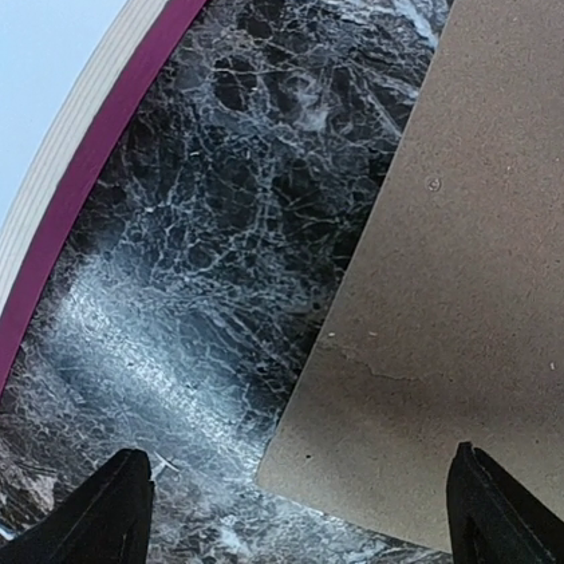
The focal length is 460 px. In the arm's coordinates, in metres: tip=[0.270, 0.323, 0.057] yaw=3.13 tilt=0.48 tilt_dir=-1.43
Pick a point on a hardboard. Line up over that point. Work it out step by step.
Hardboard: pixel (535, 308)
Spot straight below the gripper: (311, 416)
Gap right in the picture ~ 0.069 m
Gap up in the picture ~ 0.032 m
Picture right, in the arm's axes = (cos(yaw), sin(yaw)) = (cos(3.13), sin(3.13)) = (-1.000, 0.012)
Picture up, in the arm's axes = (-sin(yaw), cos(yaw)) = (-0.012, -1.000)
Move = gap right * picture right + gap up * picture up = 0.069 * (-1.000, 0.012) + 0.032 * (-0.012, -1.000) = (-0.069, -0.031) m
Target = tip + move = (0.270, 0.323) + (-0.069, -0.031) = (0.201, 0.292) m
Length of the move = sqrt((-0.069)**2 + (-0.031)**2) = 0.076 m
Lined up before moving (within 0.02 m)? 0.076 >= 0.02, so no
